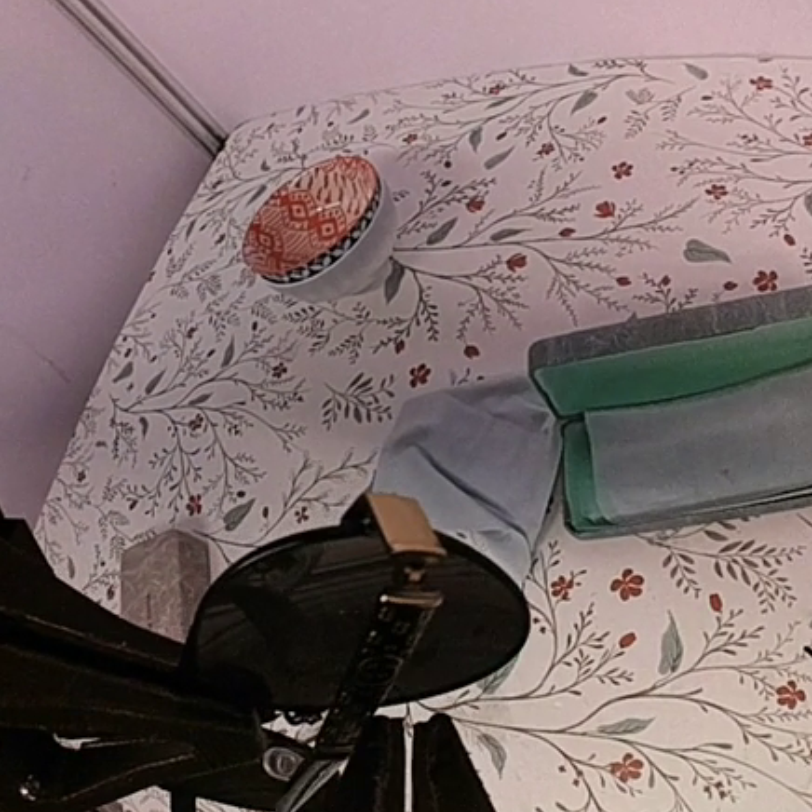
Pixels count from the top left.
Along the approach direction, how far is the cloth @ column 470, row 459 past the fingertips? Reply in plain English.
Measured along the approach axis, the fingertips are short of the cloth @ column 470, row 459 by 27.2 cm.

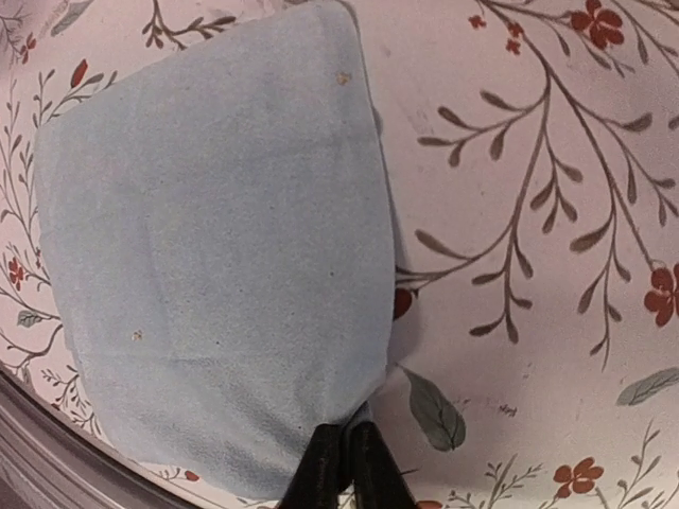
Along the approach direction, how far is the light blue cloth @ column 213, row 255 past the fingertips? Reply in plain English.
Measured along the approach axis, the fingertips are short of the light blue cloth @ column 213, row 255 by 2.2 cm.

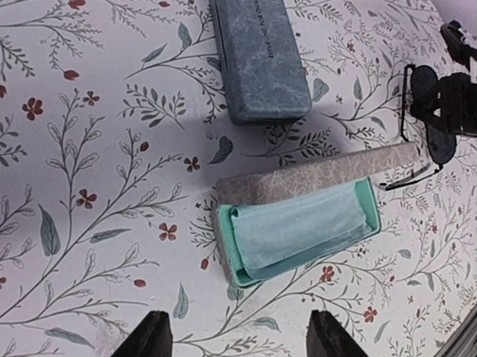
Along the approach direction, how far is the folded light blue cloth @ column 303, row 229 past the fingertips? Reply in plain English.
Measured along the approach axis, the fingertips are short of the folded light blue cloth @ column 303, row 229 by 15.0 cm.

